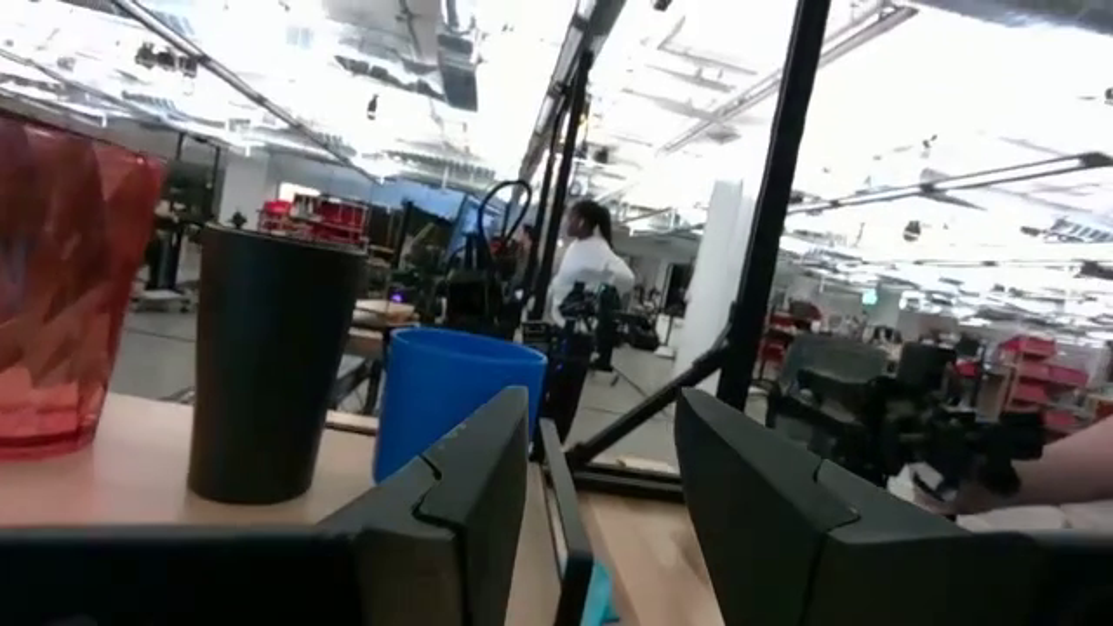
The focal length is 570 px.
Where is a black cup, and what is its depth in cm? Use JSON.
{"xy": [280, 284], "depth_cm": 25.8}
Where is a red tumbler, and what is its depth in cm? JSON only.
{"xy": [79, 185], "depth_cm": 26.0}
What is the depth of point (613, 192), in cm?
565.8
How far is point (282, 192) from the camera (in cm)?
534.8
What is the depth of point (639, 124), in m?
5.365
